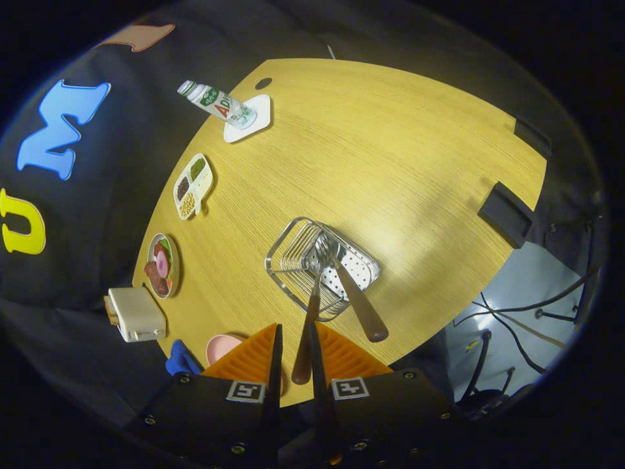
Which one is closer to the lens, the bottle near column 217, row 105 or the snack tray near column 192, row 186, in this image?
the bottle
checking depth order, the food dish near column 162, row 265 or the pink plate near column 221, row 346 nearer the camera?
the pink plate
I'd like to know the distance between the spot at pixel column 247, row 288 and the bottle near column 217, row 105.
roughly 45.4 centimetres
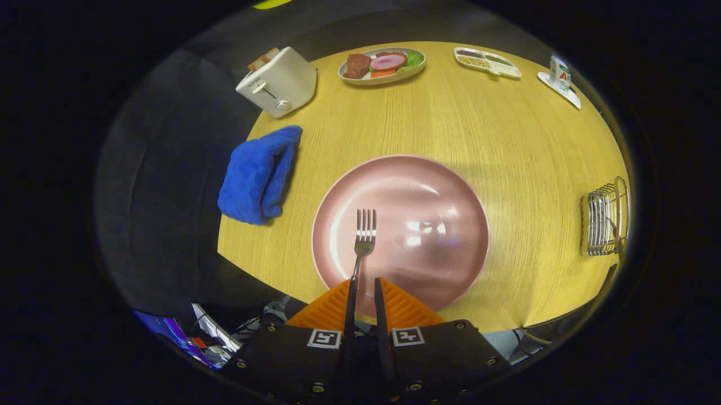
Which one is closer to the lens, the spot at pixel column 462, row 242 or the big pink plate near column 428, row 185, in this image?
the spot at pixel column 462, row 242
I'd like to know the distance between the big pink plate near column 428, row 185 and the spot at pixel column 252, row 151.
roughly 26.0 centimetres
